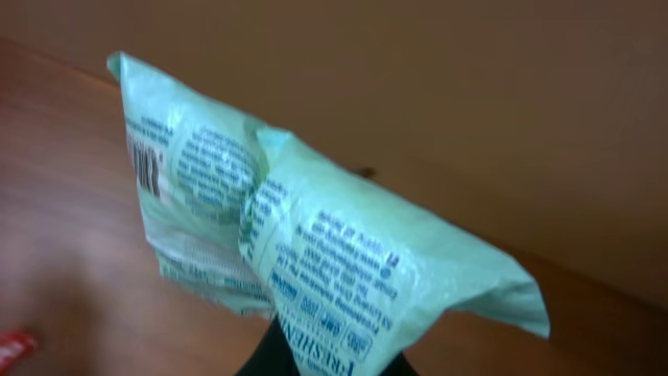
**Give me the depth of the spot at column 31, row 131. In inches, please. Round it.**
~21in

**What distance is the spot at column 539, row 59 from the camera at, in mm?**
~311mm

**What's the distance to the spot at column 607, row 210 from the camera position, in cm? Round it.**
~43cm

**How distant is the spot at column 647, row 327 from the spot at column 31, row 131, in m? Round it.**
~1.04m

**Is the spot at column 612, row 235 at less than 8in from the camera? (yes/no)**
No

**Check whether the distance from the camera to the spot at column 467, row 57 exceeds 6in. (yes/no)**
Yes

